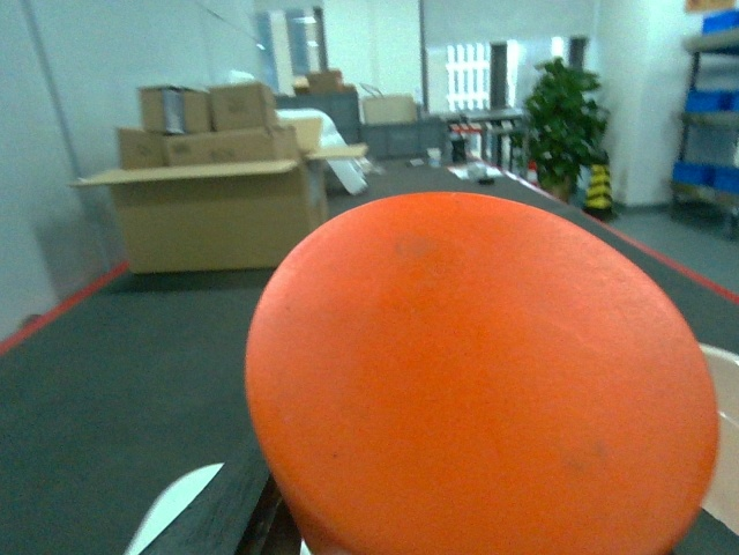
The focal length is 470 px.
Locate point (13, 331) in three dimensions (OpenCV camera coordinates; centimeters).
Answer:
(-71.1, 8.3, 90.0)

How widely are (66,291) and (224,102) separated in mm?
563

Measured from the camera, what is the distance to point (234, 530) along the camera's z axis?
0.063 m

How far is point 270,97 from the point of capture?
3.553 ft

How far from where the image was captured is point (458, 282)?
0.218 ft

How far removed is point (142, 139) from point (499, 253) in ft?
3.969

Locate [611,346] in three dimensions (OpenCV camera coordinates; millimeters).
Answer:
(32, 8, 64)

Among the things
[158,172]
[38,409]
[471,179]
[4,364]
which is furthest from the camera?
[471,179]

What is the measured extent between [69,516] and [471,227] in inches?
22.19

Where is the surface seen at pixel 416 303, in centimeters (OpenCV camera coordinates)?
(0.5, 0.2, 6.6)

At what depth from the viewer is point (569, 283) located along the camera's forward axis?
6.7 cm

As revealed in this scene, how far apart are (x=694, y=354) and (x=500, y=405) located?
0.029 m

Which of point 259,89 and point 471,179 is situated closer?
point 259,89

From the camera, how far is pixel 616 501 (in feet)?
0.183

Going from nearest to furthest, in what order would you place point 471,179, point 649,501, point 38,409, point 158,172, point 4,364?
point 649,501 → point 38,409 → point 4,364 → point 158,172 → point 471,179

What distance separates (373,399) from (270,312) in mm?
20

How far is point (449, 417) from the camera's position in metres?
0.061

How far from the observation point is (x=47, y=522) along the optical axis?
0.460 m

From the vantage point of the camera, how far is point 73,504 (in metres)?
0.479

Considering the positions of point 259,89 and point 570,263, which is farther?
point 259,89

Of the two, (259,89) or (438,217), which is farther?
(259,89)

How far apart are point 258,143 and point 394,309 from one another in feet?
3.485

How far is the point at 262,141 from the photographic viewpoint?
3.401 ft
